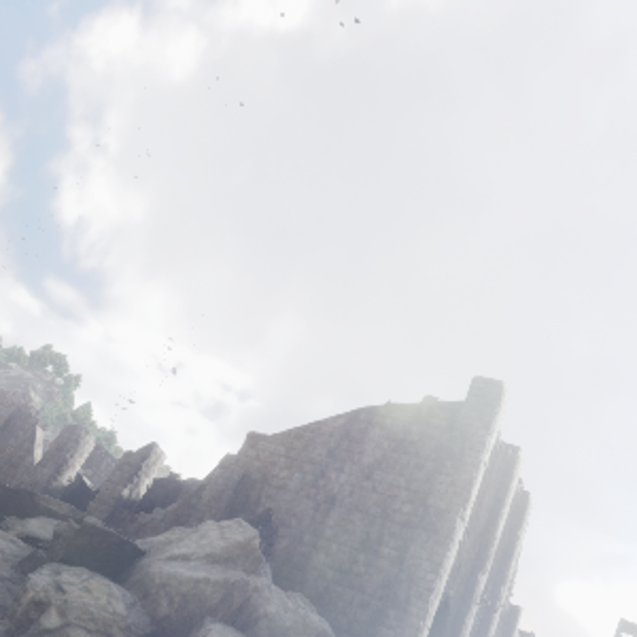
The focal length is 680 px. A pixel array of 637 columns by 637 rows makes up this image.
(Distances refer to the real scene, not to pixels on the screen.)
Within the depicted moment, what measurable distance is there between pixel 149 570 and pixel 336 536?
8.33 metres

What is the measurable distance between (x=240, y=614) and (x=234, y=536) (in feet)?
9.65

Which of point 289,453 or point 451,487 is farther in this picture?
point 289,453

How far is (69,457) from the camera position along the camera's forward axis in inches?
1313

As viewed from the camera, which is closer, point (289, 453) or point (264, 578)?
point (264, 578)

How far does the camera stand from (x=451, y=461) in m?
25.9

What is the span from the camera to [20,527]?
84.4ft

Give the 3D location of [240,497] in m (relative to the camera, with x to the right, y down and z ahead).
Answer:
(-3.23, 7.86, 28.41)

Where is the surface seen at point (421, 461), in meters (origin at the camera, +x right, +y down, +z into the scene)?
(4.13, 5.95, 26.64)

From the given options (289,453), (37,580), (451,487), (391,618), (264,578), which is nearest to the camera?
(37,580)

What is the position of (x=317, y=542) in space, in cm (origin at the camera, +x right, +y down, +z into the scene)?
(-1, 892, 2588)

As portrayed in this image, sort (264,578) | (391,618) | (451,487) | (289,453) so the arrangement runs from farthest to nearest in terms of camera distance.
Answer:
1. (289,453)
2. (451,487)
3. (391,618)
4. (264,578)

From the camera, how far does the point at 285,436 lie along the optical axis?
29748 mm

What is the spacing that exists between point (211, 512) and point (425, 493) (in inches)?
354

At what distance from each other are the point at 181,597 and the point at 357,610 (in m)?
7.65

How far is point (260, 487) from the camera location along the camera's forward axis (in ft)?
93.4

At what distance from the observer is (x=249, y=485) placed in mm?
28712

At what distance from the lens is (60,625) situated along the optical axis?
16.4 metres

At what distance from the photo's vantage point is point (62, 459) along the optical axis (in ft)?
108

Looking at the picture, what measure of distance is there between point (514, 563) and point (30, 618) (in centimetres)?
2361

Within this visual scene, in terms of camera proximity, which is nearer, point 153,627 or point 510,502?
point 153,627

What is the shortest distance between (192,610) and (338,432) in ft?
38.7

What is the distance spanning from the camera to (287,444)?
29.4 meters
